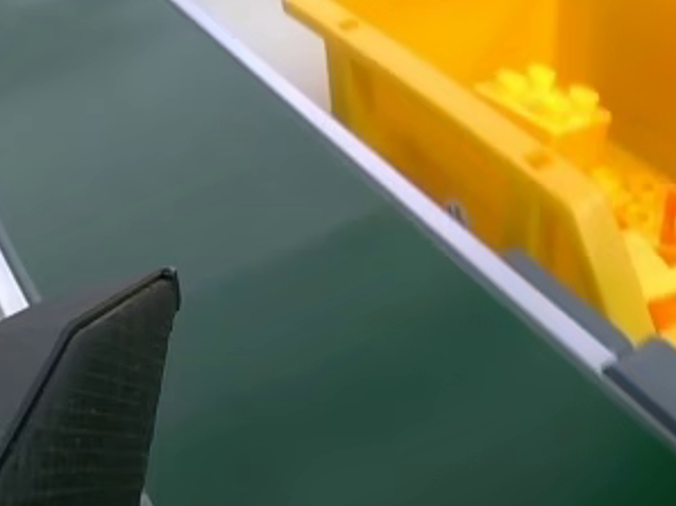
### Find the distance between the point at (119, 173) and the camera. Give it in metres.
0.224 m

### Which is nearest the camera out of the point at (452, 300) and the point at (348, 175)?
the point at (452, 300)

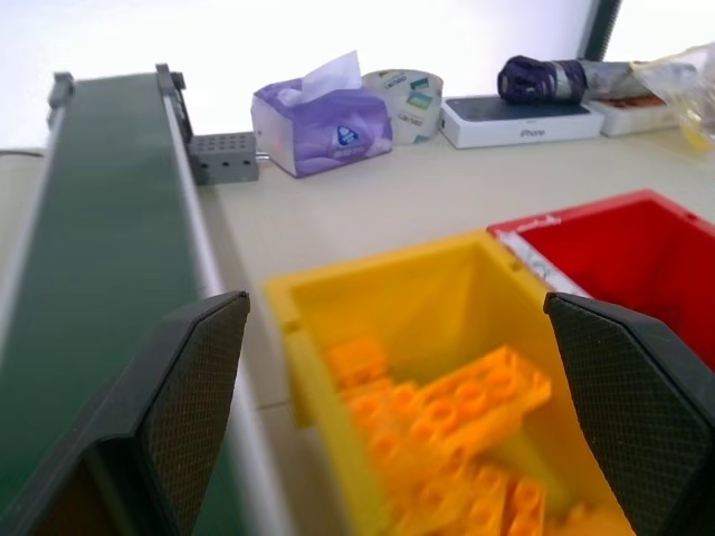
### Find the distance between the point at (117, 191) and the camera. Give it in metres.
0.279 m

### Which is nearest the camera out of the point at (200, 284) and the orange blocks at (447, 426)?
the orange blocks at (447, 426)

